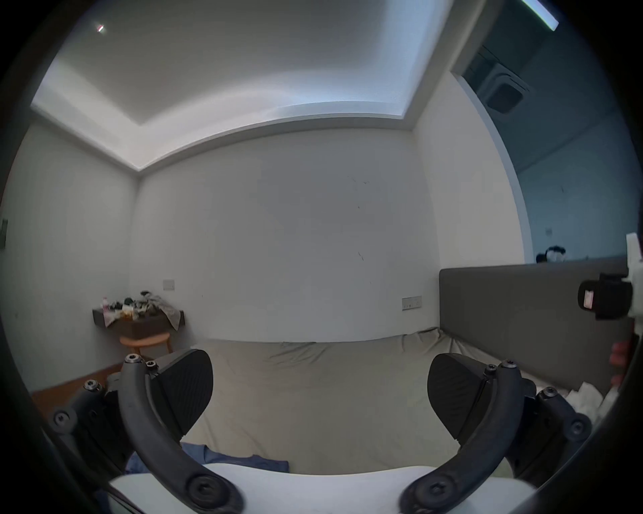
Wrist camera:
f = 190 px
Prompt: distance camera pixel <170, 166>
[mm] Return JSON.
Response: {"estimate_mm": 1582}

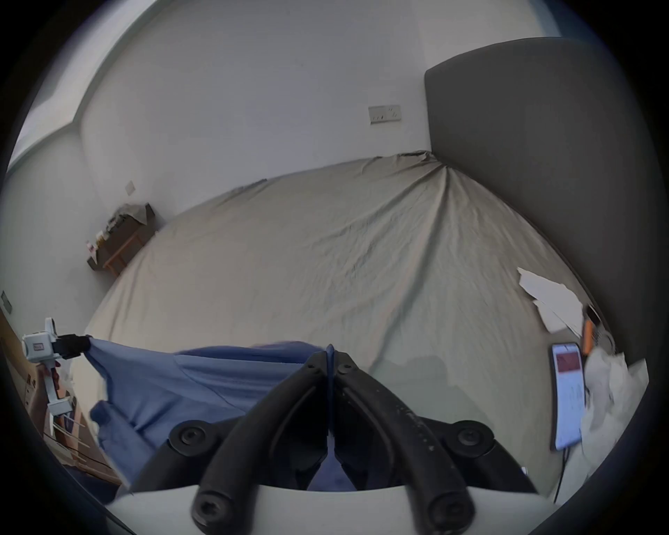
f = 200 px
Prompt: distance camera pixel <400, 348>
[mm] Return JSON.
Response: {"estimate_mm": 250}

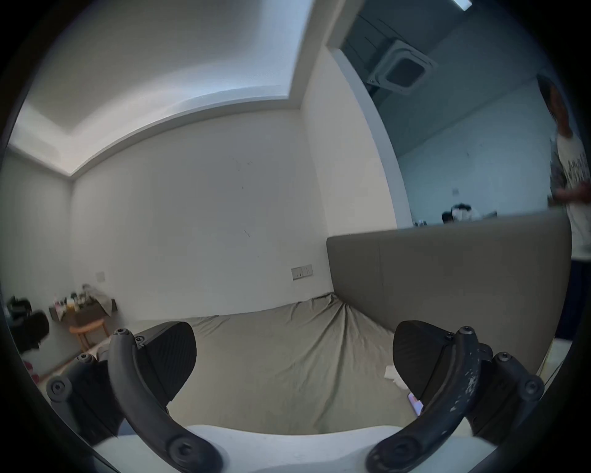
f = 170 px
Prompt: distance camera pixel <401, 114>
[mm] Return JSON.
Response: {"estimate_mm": 4122}

